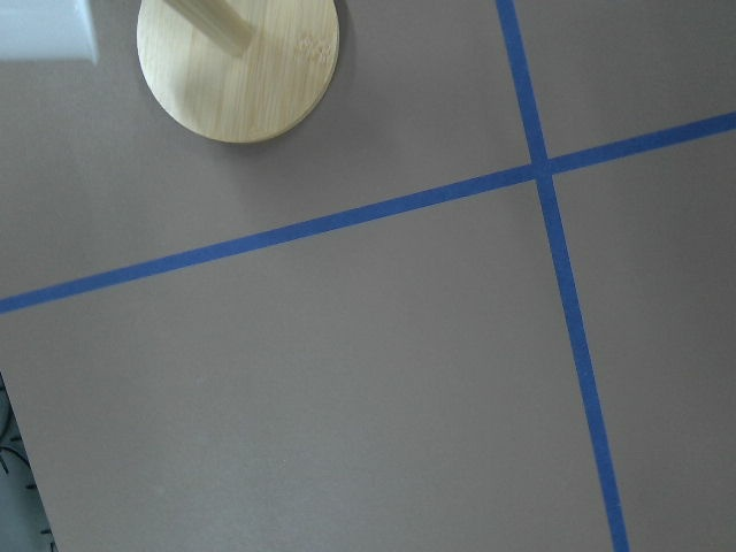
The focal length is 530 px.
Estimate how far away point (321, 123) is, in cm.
34.1
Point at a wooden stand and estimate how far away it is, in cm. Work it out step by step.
Location: (238, 69)
Edges: (143, 71), (332, 71)
Apparent size = 332 − 143 = 189 px
Actual size ≈ 12.1 cm
Depth = focal length × actual size / apparent size = 530 × 12.1 / 189 = 33.9 cm
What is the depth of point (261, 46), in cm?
32.7
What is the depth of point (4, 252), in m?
0.374
